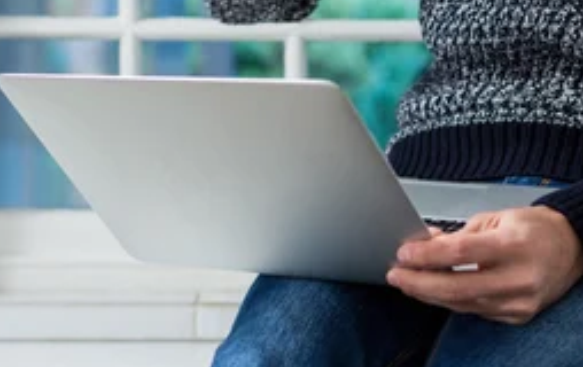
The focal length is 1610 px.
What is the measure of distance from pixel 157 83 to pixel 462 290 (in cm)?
28

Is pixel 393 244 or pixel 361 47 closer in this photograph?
pixel 393 244

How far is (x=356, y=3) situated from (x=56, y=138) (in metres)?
0.86

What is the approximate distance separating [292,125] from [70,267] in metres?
0.97

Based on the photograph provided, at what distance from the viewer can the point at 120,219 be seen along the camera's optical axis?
1.41 metres

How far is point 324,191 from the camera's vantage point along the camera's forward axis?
1217 mm

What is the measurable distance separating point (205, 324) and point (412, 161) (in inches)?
21.5

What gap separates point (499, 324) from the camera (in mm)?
1271

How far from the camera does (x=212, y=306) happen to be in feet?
6.41

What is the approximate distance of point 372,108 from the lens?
216cm

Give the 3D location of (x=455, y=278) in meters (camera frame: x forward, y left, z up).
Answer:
(1.22, -0.12, -0.07)

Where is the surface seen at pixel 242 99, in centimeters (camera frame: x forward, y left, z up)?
(116, 4, 6)

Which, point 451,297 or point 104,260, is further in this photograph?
point 104,260

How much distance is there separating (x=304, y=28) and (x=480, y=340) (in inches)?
34.4

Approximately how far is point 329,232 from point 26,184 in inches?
37.0

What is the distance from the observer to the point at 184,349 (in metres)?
1.89

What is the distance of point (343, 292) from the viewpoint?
137 cm

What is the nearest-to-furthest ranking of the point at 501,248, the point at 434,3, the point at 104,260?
the point at 501,248, the point at 434,3, the point at 104,260

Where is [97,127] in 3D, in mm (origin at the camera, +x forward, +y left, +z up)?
(1267, 152, 44)

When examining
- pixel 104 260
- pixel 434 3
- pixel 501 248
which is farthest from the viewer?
pixel 104 260

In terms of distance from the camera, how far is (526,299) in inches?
48.2

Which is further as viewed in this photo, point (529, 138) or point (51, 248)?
point (51, 248)

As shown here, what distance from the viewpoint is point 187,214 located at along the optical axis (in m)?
1.34
